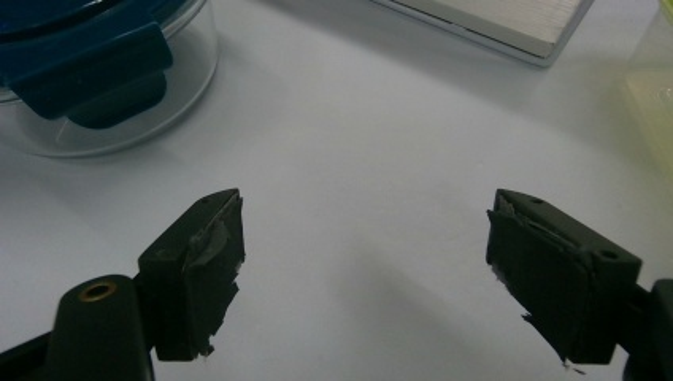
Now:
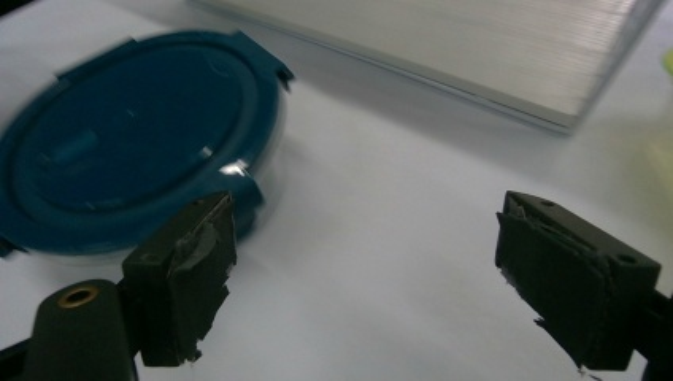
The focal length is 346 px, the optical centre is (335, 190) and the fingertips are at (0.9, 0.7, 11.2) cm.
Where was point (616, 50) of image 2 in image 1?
out of view
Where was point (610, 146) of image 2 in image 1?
[585, 81]
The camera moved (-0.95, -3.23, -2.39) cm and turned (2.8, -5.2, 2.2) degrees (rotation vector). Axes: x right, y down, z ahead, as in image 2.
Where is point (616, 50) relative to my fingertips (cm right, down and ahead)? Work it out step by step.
Match in image 1: out of view, so can't triangulate
Depth by eye: about 24.0 cm
Right of the camera: about 19.7 cm
Down from the camera: about -9.8 cm
Offset = (right, down, depth) - fingertips = (19.7, -9.8, 24.0) - (0.9, 0.7, 11.2) = (18.8, -10.5, 12.8) cm
Between the fingers? no
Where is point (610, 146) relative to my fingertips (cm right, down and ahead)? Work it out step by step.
Match in image 1: (585, 81)
Lens distortion: small
Without the rotation = (585, 81) rotated by (-2.8, 5.2, -2.2) degrees = (627, 81)
Shift in y = 81 - 146 = -65 px
Pixels from centre = 81 - 190 = -109 px
Depth = (focal length * move down - pixels from centre * move ahead) / shift = (346 * (-3.23) - (-109) * (-2.39)) / (-65) = (-1117.58 - 260.51) / (-65) = -1378.09 / (-65) = 21.2 cm
Right of the camera: about 17.0 cm
Down from the camera: about -2.7 cm
Offset = (right, down, depth) - fingertips = (17.0, -2.7, 21.2) - (0.9, 0.7, 11.2) = (16.1, -3.4, 10.0) cm
Between the fingers? no
